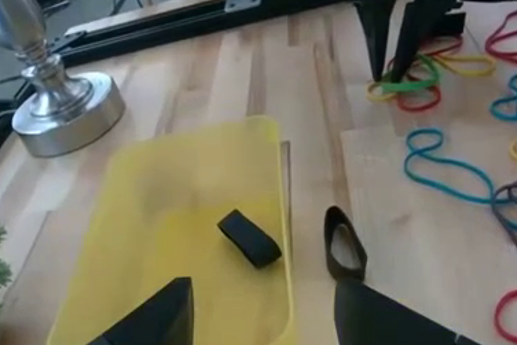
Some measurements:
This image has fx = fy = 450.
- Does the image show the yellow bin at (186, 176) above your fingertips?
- Yes.
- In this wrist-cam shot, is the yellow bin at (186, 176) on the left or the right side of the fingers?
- Left!
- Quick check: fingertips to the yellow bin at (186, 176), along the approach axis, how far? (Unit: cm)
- About 25.1 cm along the axis.
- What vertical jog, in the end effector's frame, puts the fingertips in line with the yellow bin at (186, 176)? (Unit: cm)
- Shift 3.4 cm down.
